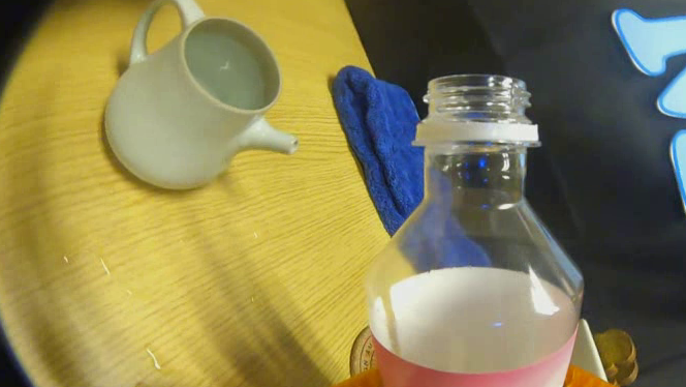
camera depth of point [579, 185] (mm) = 340
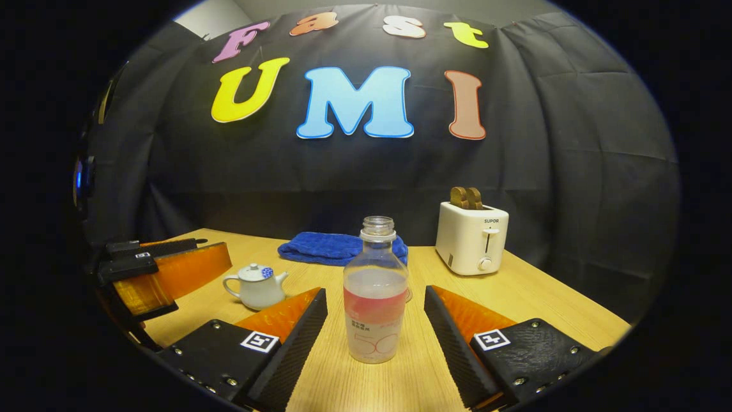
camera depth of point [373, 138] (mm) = 562
